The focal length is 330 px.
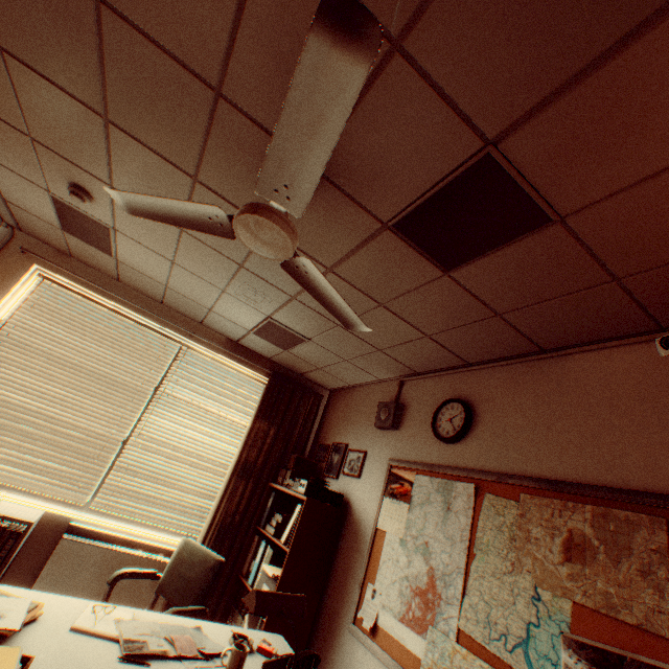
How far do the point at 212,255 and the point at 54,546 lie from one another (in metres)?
3.37

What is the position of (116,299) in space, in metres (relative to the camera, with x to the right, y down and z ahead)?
(-2.71, -0.43, 4.15)

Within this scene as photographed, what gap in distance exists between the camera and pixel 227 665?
1977 mm

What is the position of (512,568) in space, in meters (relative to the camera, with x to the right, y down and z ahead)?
(1.10, 1.44, 2.06)

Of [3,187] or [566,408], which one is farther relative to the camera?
[3,187]

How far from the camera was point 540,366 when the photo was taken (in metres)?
2.57

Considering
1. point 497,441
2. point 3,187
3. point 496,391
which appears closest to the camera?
point 497,441

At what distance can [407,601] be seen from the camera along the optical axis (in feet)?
8.28

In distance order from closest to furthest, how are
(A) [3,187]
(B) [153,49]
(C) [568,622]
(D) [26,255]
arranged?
(B) [153,49] < (C) [568,622] < (A) [3,187] < (D) [26,255]

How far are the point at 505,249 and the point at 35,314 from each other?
15.8ft

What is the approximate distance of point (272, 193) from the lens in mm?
1485

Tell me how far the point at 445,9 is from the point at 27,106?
8.22 feet

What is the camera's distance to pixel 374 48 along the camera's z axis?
907 mm

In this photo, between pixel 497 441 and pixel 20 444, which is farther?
pixel 20 444

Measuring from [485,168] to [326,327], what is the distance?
2.19 meters

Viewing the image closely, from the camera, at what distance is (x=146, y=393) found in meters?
4.22

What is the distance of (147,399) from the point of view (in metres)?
4.28

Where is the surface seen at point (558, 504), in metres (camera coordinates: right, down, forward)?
(1.35, 1.02, 2.02)

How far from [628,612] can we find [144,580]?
4.10 m

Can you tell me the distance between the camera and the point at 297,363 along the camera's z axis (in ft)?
15.5

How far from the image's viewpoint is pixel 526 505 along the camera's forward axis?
2.16m

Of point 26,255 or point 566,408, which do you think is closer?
point 566,408

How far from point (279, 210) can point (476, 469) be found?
2.33m
